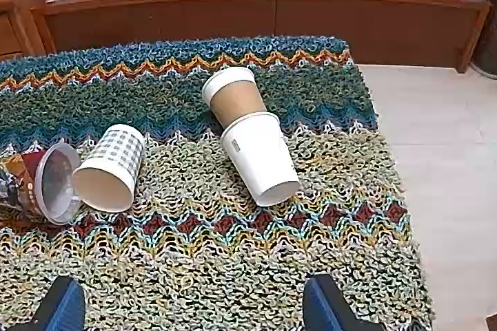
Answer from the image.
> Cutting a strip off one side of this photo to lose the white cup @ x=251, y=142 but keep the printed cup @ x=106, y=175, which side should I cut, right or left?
right
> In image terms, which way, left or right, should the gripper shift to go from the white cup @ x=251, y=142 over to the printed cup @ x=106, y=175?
left
